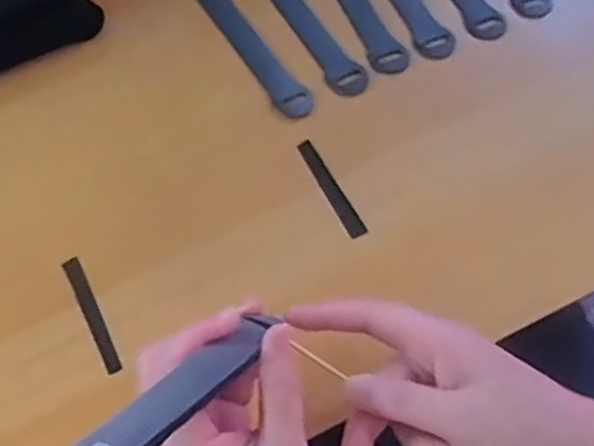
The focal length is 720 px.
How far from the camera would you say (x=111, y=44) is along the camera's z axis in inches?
18.87

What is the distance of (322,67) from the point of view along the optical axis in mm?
491

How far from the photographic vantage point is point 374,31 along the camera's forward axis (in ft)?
1.673

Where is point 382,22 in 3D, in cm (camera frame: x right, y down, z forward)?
(5.8, -14.2, 51.3)

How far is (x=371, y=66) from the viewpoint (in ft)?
1.630

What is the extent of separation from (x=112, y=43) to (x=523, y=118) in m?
0.296

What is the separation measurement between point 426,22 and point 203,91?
0.172 m

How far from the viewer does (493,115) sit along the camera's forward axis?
1.738ft

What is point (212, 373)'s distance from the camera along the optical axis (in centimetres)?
30.7

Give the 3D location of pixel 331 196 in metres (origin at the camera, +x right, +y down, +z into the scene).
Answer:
(0.020, -0.017, 0.454)

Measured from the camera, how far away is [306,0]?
513mm

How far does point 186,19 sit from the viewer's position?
494mm

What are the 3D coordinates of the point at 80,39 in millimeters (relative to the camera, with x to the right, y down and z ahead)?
(-150, -127, 478)

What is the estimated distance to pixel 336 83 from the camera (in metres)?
0.485

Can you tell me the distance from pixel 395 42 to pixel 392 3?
0.123 feet
